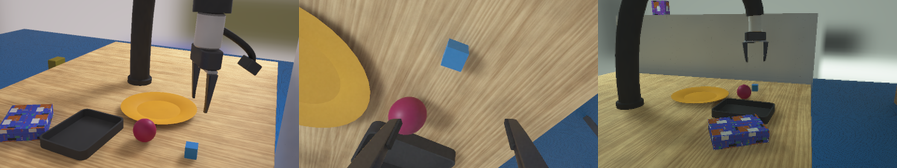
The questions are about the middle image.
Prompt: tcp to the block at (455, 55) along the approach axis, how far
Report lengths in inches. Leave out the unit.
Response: 4

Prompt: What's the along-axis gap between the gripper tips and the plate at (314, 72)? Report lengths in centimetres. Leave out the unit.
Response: 12

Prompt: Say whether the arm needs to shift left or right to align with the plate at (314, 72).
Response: left

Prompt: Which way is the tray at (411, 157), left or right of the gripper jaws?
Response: left

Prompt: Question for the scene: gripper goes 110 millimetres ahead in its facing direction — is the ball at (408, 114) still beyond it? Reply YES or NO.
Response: NO

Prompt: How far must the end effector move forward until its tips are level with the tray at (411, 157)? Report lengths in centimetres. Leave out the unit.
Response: 14

